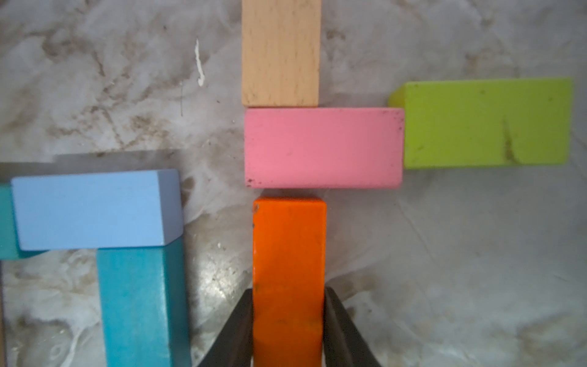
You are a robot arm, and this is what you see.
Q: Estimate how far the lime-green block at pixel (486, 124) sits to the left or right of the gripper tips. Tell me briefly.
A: Probably 7 centimeters to the right.
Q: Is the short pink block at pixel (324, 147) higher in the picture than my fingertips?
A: Yes.
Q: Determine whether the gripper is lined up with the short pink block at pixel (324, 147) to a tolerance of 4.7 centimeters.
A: no
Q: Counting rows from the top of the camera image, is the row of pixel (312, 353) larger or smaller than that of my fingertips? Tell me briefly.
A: The row number is larger for pixel (312, 353).
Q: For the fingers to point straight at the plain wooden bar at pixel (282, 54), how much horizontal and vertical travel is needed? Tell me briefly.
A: Translate 0 centimeters to the left and 9 centimeters up.
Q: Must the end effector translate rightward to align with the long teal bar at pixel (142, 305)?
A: no
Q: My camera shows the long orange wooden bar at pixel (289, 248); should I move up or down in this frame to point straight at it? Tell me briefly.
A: Camera frame says up.
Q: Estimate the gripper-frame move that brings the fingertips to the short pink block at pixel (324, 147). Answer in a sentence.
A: Move 1 centimeter to the right, 6 centimeters up and 1 centimeter forward.
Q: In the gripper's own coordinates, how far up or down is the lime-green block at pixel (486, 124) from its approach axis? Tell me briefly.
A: Go 7 centimeters up.
